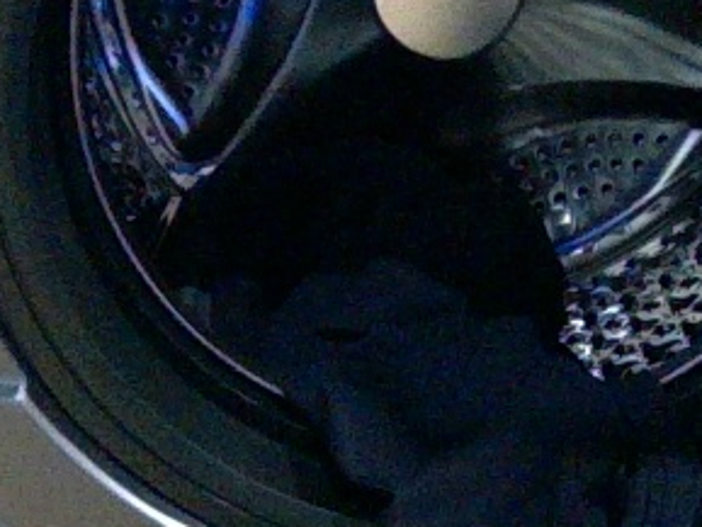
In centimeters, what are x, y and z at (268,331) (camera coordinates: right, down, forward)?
(-4.6, 3.9, 54.4)

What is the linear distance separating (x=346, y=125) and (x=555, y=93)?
0.164 meters

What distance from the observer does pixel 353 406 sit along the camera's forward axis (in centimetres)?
45.6

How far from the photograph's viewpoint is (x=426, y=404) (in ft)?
1.540

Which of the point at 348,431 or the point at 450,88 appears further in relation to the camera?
the point at 450,88

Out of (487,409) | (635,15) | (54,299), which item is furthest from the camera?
(635,15)

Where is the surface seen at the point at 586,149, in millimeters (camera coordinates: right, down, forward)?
(189, -90, 795)

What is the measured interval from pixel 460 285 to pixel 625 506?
0.305 metres

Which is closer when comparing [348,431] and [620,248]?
[348,431]

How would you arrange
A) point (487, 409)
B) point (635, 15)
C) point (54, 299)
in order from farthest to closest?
point (635, 15) > point (487, 409) > point (54, 299)

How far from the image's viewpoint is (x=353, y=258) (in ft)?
2.225

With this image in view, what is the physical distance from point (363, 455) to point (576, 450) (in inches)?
3.79

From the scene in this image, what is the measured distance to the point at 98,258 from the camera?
0.411 m

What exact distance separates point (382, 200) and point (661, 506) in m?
0.372

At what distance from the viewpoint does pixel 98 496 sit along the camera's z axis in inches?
15.88

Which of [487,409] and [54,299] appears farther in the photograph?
[487,409]

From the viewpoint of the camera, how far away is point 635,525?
38.7 cm

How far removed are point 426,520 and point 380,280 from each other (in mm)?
224

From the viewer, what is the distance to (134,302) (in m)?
0.434

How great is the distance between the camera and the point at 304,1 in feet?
2.467

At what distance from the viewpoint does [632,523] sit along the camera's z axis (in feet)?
1.271

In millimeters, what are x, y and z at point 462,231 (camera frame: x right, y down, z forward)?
(81, -22, 709)

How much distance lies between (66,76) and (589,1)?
1.628 feet
